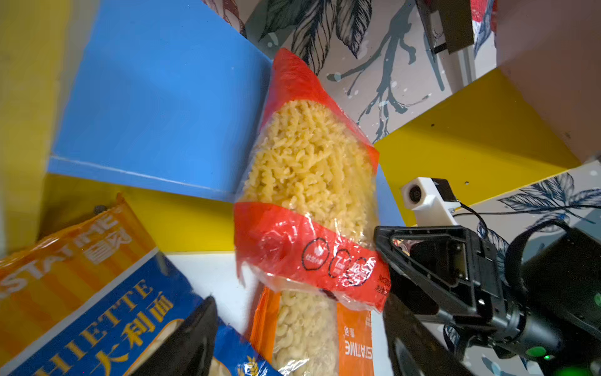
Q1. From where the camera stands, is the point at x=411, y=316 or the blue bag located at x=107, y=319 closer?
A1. point at x=411, y=316

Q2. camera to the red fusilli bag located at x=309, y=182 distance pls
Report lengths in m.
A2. 0.148

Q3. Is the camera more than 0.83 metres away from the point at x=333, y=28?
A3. Nope

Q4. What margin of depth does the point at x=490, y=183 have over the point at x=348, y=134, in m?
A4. 0.169

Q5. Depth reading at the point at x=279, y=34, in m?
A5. 0.448

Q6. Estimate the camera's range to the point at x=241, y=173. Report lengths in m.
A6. 0.157

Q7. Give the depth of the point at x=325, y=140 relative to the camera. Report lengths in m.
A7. 0.168

